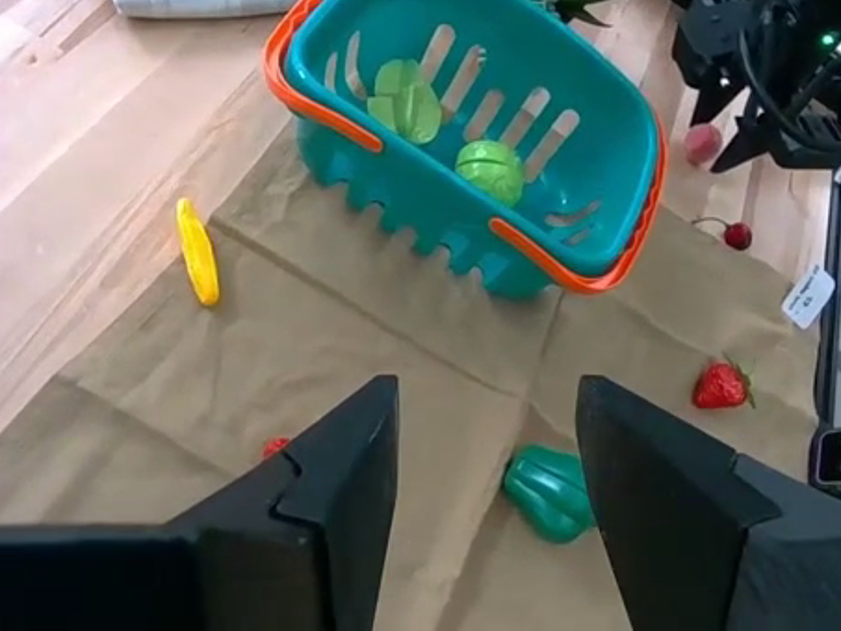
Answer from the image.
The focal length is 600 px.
Gripper aimed at the basket at <429, 12>, within 50 mm? Return a boolean.
Answer:
False
From fingertips to the red toy strawberry at <723, 386>, what's the distance? Roughly is fine.
Answer:
362 mm
How big a vertical shift, in the gripper's frame, aims the gripper at the green toy pepper? Roughly is fine.
Answer:
Down by 157 mm
